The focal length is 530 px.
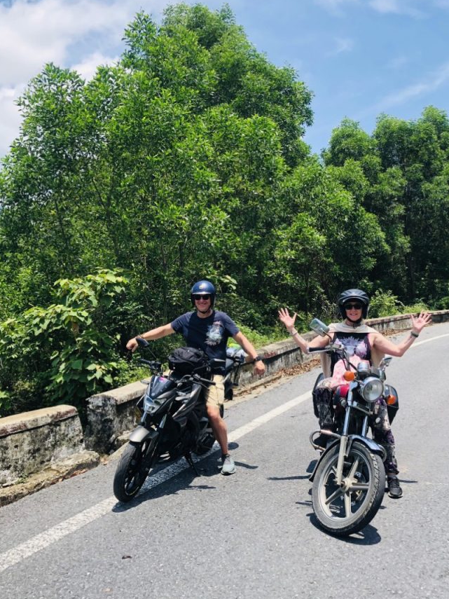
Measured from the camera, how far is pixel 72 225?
11.4 metres

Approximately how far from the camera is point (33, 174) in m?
10.6

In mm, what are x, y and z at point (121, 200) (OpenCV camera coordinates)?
(-2115, -2034, 10935)

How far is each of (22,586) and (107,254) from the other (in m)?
8.42

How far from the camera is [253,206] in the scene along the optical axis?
14819mm

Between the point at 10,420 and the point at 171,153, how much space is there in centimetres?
709

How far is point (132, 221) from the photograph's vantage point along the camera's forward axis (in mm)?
10932

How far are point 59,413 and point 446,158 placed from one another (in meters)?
32.9

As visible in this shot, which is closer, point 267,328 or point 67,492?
point 67,492

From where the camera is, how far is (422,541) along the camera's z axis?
3394 mm

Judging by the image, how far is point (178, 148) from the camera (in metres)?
10.4

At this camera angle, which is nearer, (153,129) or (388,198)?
(153,129)

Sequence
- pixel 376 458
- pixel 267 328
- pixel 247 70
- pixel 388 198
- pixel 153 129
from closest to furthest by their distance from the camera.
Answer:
pixel 376 458
pixel 153 129
pixel 267 328
pixel 247 70
pixel 388 198

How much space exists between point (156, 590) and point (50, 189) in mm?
9544

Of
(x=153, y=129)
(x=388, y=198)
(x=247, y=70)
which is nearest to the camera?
(x=153, y=129)

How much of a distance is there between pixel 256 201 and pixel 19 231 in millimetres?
6493

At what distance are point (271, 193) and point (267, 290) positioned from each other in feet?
15.7

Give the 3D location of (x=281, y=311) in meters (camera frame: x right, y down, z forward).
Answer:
(0.47, 0.10, 4.31)

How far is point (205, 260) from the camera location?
38.0 feet

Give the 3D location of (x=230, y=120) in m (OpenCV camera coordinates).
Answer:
(0.17, -4.67, 13.79)

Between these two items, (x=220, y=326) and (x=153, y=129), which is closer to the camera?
(x=220, y=326)

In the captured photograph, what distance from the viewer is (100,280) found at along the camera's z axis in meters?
7.47

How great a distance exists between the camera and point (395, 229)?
28.6 m
